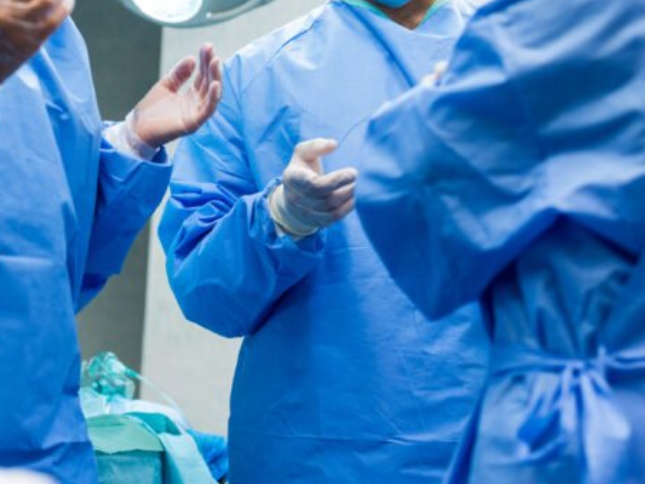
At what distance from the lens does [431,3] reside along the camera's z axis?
2.17m

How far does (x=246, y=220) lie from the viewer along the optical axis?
6.15ft

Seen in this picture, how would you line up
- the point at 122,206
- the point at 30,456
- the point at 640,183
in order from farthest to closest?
the point at 122,206 > the point at 30,456 > the point at 640,183

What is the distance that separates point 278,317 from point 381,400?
0.63 ft

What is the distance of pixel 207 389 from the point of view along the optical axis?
15.8 ft

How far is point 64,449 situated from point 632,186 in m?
0.67

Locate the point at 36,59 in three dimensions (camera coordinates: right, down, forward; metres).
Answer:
(-0.34, -0.22, 1.64)

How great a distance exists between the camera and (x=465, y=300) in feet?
4.47

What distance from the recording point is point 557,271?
1.28 metres

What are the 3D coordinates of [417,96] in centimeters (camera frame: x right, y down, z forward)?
(9, -14, 134)

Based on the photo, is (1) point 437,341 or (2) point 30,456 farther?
(1) point 437,341

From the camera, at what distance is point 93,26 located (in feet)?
22.2

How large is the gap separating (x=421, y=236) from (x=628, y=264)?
20 cm

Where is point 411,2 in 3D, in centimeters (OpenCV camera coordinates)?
(13, -36, 216)

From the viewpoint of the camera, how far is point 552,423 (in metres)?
1.23

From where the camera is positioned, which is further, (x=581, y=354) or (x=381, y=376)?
(x=381, y=376)

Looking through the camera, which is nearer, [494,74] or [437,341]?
[494,74]

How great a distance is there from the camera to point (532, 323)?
129 centimetres

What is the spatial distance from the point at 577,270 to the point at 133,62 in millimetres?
5651

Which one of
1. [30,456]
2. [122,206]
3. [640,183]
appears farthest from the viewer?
[122,206]

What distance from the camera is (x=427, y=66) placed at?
204cm

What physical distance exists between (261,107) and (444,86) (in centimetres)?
77

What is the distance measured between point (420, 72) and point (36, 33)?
2.69ft
